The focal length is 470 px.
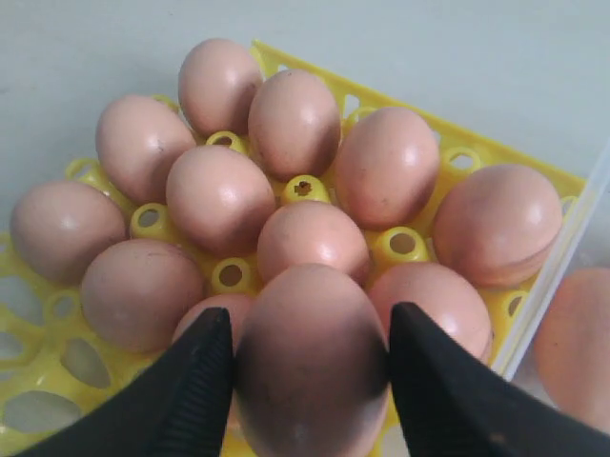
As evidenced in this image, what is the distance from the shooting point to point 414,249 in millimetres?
169

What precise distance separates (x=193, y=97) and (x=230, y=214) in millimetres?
66

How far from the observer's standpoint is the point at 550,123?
25.7cm

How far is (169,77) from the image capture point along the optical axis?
1.025 ft

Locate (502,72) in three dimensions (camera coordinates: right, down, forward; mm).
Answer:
(117, -80, 280)

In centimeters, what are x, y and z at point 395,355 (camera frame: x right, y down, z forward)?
(2.0, 3.3, 10.6)

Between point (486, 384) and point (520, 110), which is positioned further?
point (520, 110)

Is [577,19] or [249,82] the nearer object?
[249,82]

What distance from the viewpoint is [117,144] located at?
0.619 ft

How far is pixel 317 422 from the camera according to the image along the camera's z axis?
0.288 ft

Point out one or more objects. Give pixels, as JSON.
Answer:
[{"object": "brown egg", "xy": [310, 367]}]

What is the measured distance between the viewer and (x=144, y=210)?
19.1cm

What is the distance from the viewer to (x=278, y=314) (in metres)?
0.11

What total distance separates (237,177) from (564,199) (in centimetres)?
12.3

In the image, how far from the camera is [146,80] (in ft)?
1.03

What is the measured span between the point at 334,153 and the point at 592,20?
0.21m

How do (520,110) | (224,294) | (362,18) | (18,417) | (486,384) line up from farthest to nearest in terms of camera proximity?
(362,18), (520,110), (18,417), (224,294), (486,384)

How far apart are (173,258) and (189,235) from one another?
0.054 feet
